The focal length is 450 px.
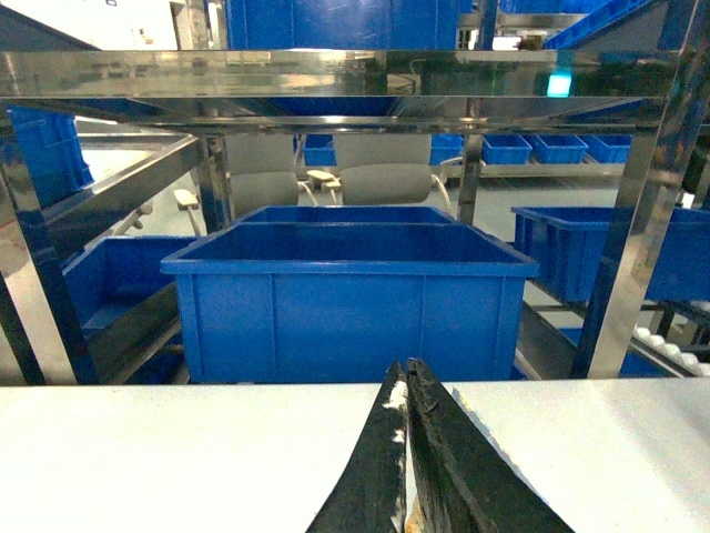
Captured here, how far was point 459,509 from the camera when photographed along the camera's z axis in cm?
6.9

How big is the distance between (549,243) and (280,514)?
0.83 m

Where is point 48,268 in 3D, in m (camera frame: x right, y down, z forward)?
(-0.342, -0.009, 0.477)

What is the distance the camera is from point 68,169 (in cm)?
70.4

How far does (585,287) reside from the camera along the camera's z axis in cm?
94.2

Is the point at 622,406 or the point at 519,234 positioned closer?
the point at 622,406

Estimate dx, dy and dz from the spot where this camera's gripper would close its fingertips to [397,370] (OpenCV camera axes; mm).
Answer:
(-2, -3, -5)

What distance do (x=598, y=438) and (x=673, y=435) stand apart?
0.257 ft

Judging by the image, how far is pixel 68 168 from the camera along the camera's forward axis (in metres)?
0.70

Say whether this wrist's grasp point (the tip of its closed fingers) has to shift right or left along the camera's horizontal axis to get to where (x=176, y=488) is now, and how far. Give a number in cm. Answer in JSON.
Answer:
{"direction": "left", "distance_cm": 17.8}

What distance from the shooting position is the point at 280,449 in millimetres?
438

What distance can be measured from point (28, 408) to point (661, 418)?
67.5cm

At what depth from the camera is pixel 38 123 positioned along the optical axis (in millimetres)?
639

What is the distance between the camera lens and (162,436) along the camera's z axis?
0.45 metres

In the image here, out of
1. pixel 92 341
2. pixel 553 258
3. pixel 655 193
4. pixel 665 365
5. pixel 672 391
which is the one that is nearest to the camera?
pixel 655 193

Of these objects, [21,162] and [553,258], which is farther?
[553,258]

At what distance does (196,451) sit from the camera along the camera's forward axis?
434 millimetres

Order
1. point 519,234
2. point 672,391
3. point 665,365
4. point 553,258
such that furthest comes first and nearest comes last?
point 519,234
point 553,258
point 665,365
point 672,391

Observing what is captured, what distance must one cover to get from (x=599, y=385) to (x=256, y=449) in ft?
1.26

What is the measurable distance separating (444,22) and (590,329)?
0.46 meters

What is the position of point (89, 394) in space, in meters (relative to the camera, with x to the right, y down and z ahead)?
(-0.309, 0.131, 0.494)

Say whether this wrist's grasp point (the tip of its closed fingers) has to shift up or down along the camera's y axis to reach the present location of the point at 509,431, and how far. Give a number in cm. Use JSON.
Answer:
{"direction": "down", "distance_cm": 13.7}

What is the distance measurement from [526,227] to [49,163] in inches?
38.79

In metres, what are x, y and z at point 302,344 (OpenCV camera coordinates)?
(-0.083, 0.088, 0.580)

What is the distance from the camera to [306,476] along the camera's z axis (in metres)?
0.41

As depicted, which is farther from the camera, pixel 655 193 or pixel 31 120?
pixel 31 120

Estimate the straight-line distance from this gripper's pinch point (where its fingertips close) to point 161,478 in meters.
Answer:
0.40
